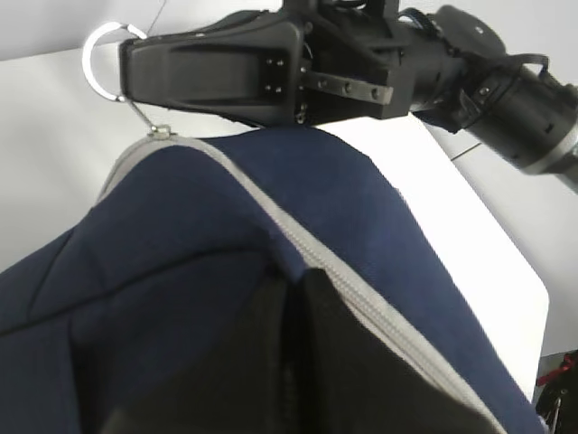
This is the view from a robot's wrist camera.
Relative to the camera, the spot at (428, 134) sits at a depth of 0.74 m.
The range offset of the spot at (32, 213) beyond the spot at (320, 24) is 0.12 m.
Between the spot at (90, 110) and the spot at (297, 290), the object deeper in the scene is the spot at (90, 110).
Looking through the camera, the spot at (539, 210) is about 0.72 m away.
